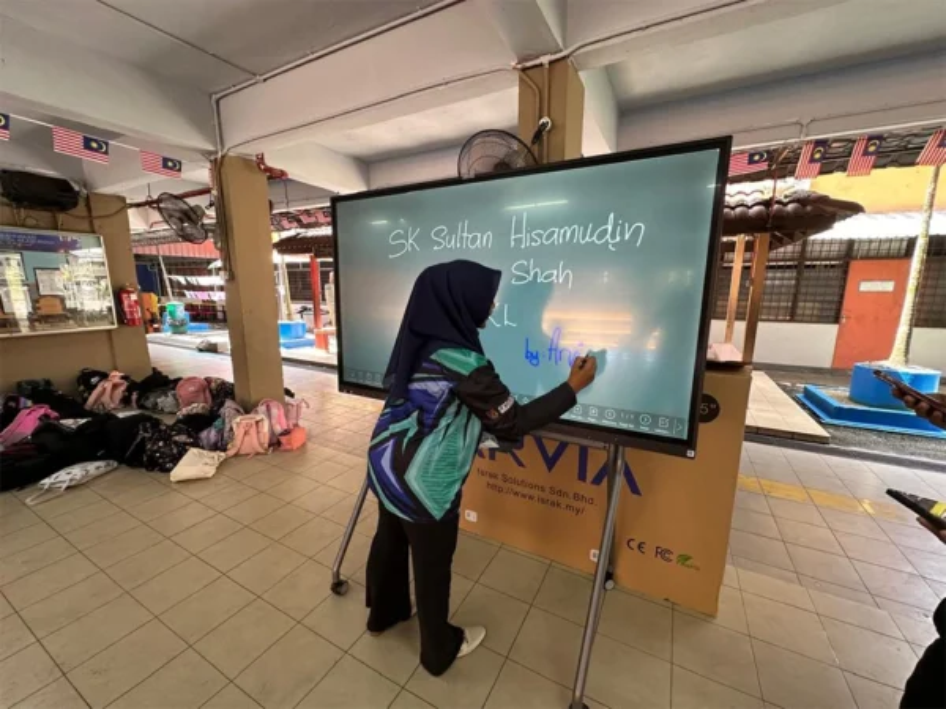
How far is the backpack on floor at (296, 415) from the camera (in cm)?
408.4
